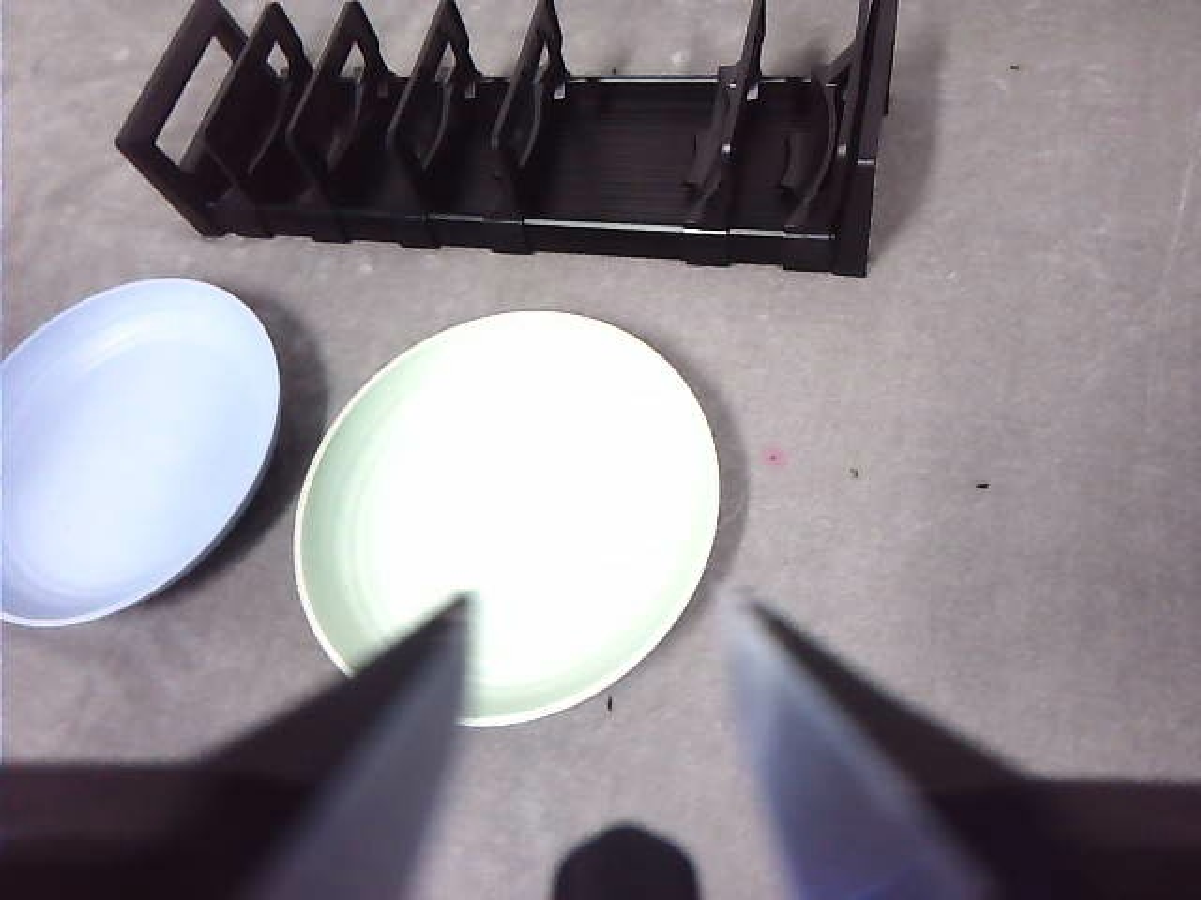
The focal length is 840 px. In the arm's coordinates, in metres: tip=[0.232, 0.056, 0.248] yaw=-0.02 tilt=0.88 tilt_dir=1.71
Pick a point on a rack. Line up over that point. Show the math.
Rack: pixel (507, 139)
Where the gripper would land: (719, 790)
Gap right in the image: about -0.085 m
Gap up in the image: about 0.294 m
Image right, in the arm's axes = (cos(yaw), sin(yaw)) = (cos(-0.02), sin(-0.02)) = (1.000, -0.020)
Image up, in the arm's axes = (-sin(yaw), cos(yaw)) = (0.020, 1.000)
Move = gap right * image right + gap up * image up = -0.085 * (1.000, -0.020) + 0.294 * (0.020, 1.000) = (-0.079, 0.296) m
Target = tip + move = (0.232, 0.056) + (-0.079, 0.296) = (0.153, 0.352) m
Length of the move = sqrt((-0.079)^2 + 0.296^2) = 0.306 m
Lined up before moving (within 0.02 m)? 0.306 >= 0.02, so no
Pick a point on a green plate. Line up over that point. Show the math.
Green plate: pixel (511, 507)
Where the gripper would land: (719, 790)
Gap right in the image: about -0.094 m
Gap up in the image: about 0.128 m
Image right, in the arm's axes = (cos(yaw), sin(yaw)) = (cos(-0.02), sin(-0.02)) = (1.000, -0.020)
Image up, in the arm's axes = (-sin(yaw), cos(yaw)) = (0.020, 1.000)
Move = gap right * image right + gap up * image up = -0.094 * (1.000, -0.020) + 0.128 * (0.020, 1.000) = (-0.091, 0.130) m
Target = tip + move = (0.232, 0.056) + (-0.091, 0.130) = (0.141, 0.186) m
Length of the move = sqrt((-0.091)^2 + 0.130^2) = 0.159 m
Lined up before moving (within 0.02 m)? 0.159 >= 0.02, so no
